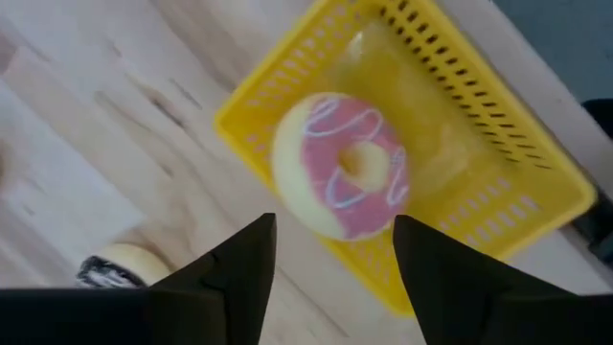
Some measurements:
Prompt: For this image, determine the depth of the pink-iced doughnut. Use a full sentence.
Response: The distance between the lens and the pink-iced doughnut is 15.1cm.

Prompt: Wider than 10cm? I mean the pink-iced doughnut.
Response: No

Prompt: How far away does the yellow basket sit from the point where this was shot? Use a full sentence.
Response: From the viewpoint of this photo, the yellow basket is 19.5cm away.

